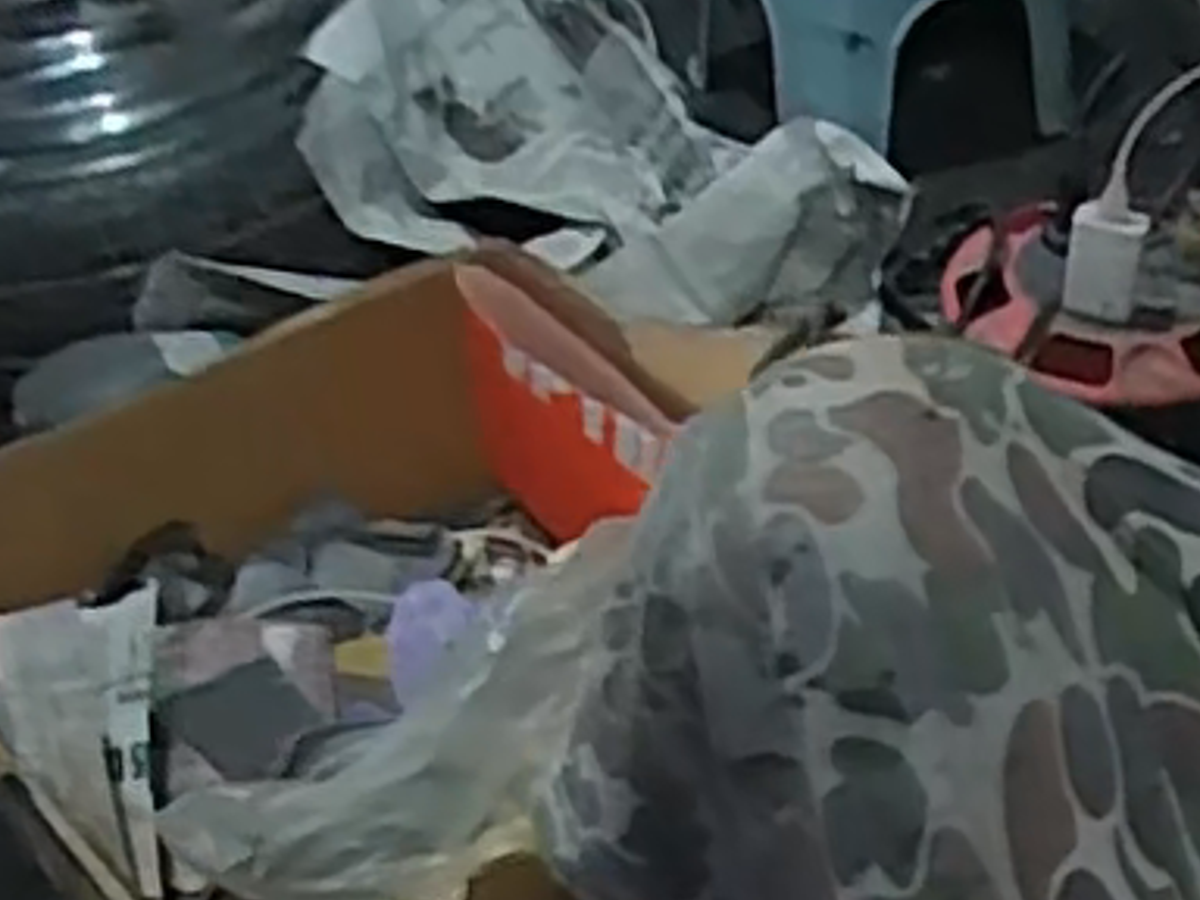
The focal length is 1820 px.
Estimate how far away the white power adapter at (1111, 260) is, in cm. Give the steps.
Opposite edges: (1109, 199), (1083, 320)
Actual size ~ 7.0 cm
Size in pixels = sqrt((1109 - 1083)**2 + (320 - 199)**2) = 124 px
Distance from the camera = focal length * actual size / size in pixels = 1820 * 7.0 / 124 = 102.7 cm
